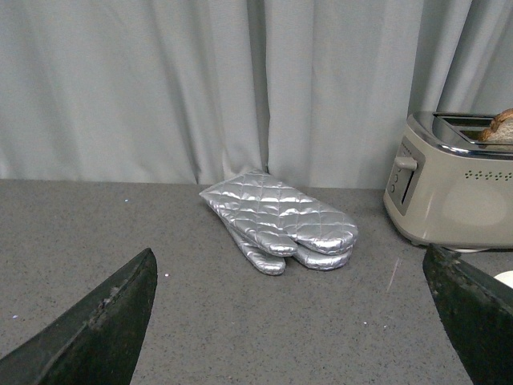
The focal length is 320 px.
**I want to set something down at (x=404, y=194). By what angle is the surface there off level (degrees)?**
88°

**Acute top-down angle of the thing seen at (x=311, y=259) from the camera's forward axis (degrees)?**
88°

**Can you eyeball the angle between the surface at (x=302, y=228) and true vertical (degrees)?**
78°

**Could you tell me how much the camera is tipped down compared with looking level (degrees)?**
32°

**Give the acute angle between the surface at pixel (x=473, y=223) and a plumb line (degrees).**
4°

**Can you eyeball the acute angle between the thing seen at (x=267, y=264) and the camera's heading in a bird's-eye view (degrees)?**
55°

